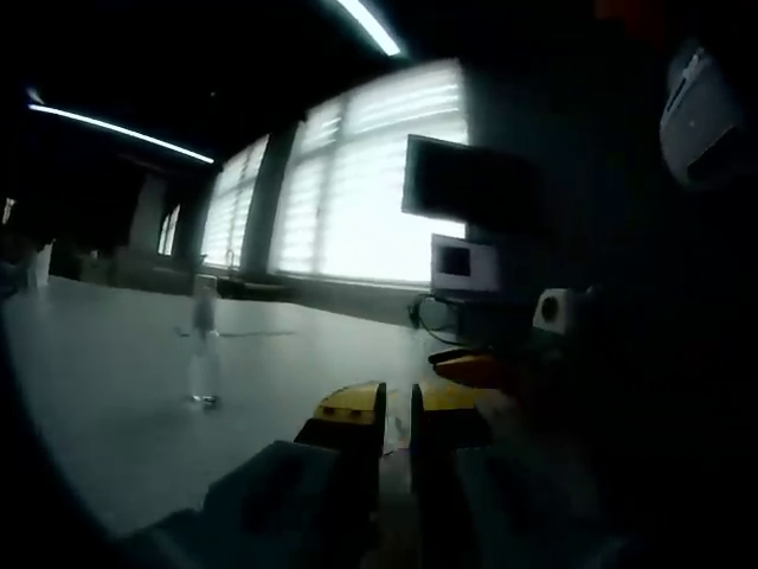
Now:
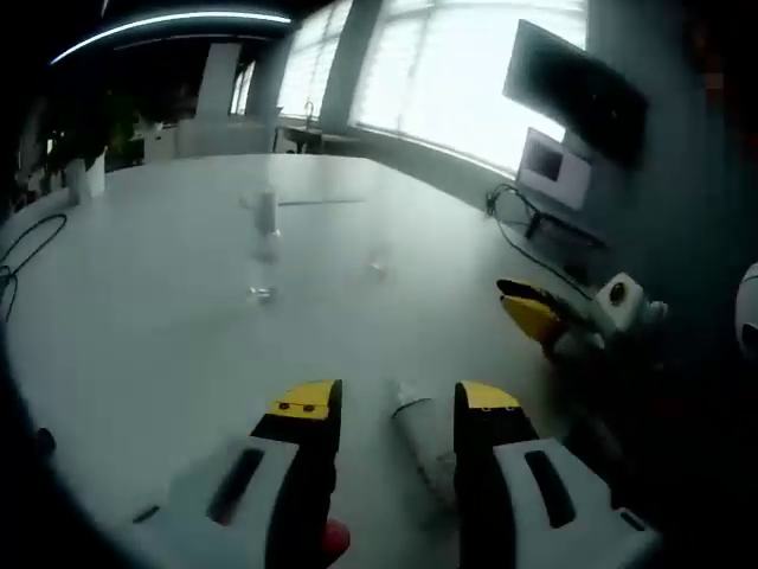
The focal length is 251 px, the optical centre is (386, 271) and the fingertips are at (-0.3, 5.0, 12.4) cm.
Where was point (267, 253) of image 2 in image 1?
[207, 352]
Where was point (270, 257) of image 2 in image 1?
[211, 360]
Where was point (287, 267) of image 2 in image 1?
[227, 382]
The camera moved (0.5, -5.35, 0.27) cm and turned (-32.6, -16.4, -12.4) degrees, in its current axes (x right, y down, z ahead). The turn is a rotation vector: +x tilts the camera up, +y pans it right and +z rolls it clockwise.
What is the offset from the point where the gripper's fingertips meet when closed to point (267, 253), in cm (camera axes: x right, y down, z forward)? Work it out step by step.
Same point in image 1: (207, 352)
Lens distortion: too large to triangulate
Depth by eye ≈ 21.3 cm
Right of the camera ≈ -11.0 cm
Down from the camera ≈ -1.7 cm
Offset = (right, down, depth) − fingertips = (-11.0, -1.7, 21.3) − (-0.3, 5.0, 12.4) = (-10.7, -6.7, 8.9) cm
Is that point where the fingertips would close? no
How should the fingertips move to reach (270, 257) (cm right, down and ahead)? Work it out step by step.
Same point in image 1: (211, 360)
Lens distortion: too large to triangulate
Depth by eye ≈ 21.8 cm
Right of the camera ≈ -10.9 cm
Down from the camera ≈ -1.3 cm
Offset = (right, down, depth) − fingertips = (-10.9, -1.3, 21.8) − (-0.3, 5.0, 12.4) = (-10.6, -6.3, 9.4) cm
Is that point where the fingertips would close? no
